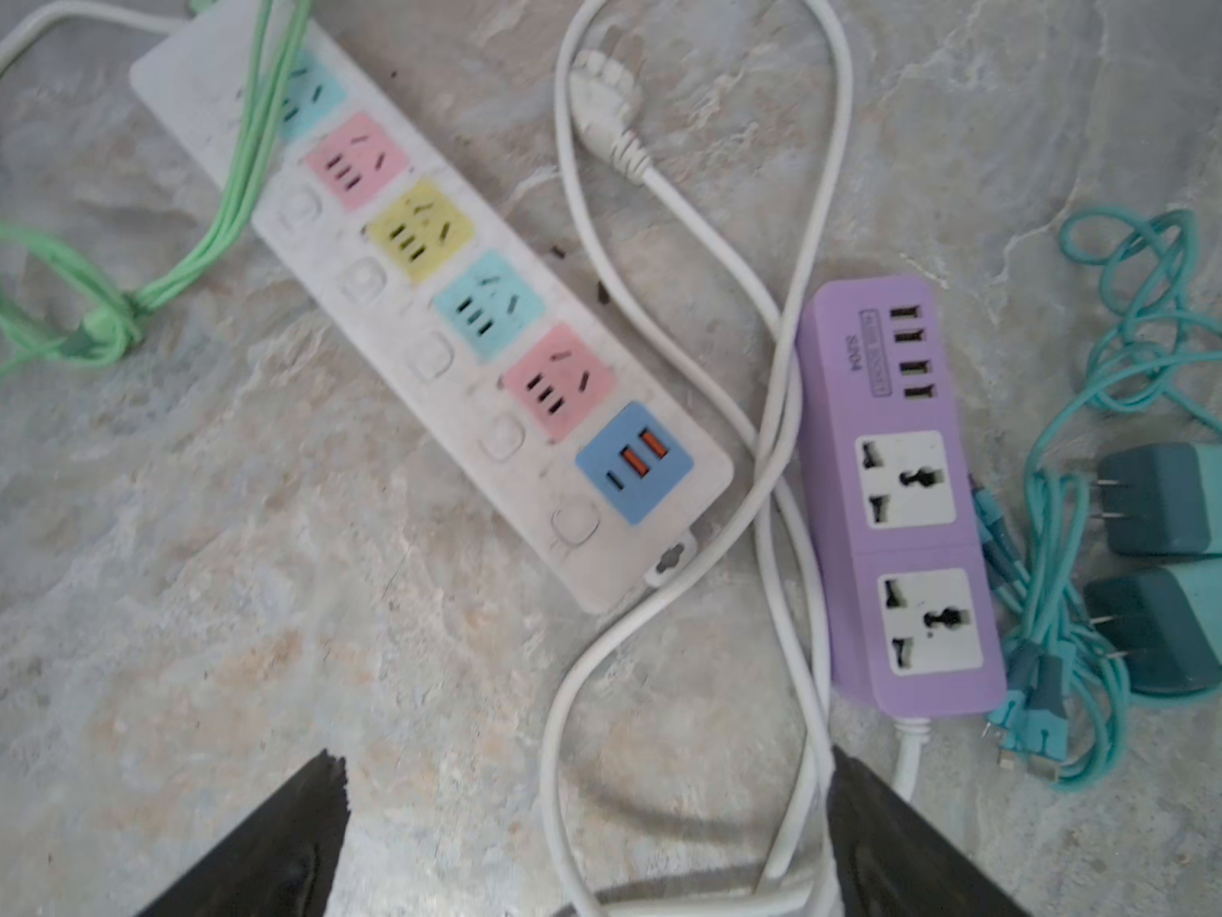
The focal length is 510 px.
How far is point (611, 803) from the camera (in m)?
0.21
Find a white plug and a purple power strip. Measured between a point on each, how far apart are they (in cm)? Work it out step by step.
White plug: at (605, 97), depth ≈ 23.1 cm
Purple power strip: at (885, 472), depth ≈ 19.8 cm
Offset across the image ≈ 19.1 cm
Depth offset = 23.1 − 19.8 = 3.3 cm
Total distance = √(offset across the image² + depth offset²) = √(19.1² + 3.3²) = 19.4 cm
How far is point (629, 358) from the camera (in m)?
0.21
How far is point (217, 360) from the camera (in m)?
0.24
